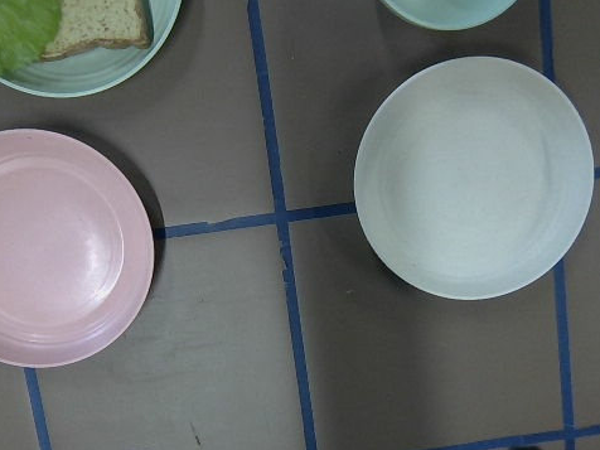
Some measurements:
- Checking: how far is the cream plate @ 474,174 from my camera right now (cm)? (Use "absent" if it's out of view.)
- 50.6cm.
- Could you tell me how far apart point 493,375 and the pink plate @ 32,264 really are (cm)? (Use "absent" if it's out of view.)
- 42.4cm.
